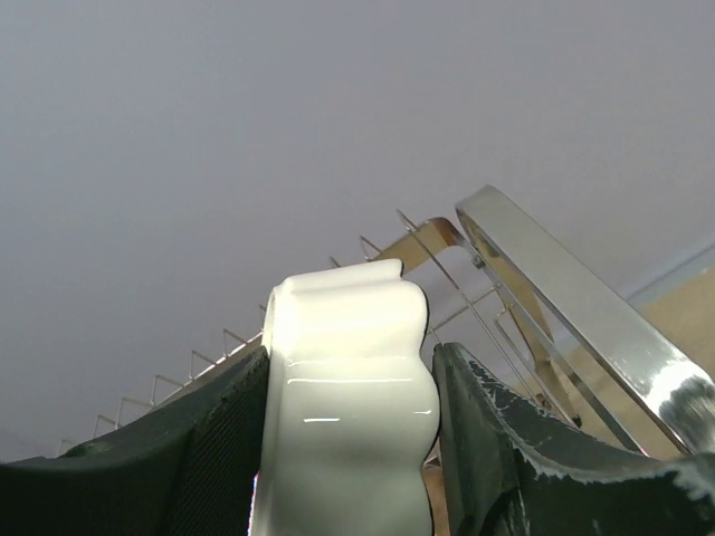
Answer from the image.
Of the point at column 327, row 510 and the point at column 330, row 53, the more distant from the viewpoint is the point at column 330, row 53.
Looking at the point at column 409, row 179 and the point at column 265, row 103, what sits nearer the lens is the point at column 265, row 103.
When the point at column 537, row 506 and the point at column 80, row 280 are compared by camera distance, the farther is the point at column 80, row 280.
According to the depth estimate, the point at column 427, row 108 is 43.9 centimeters from the camera.
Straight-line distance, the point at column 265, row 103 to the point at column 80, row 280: 24.2 centimeters.
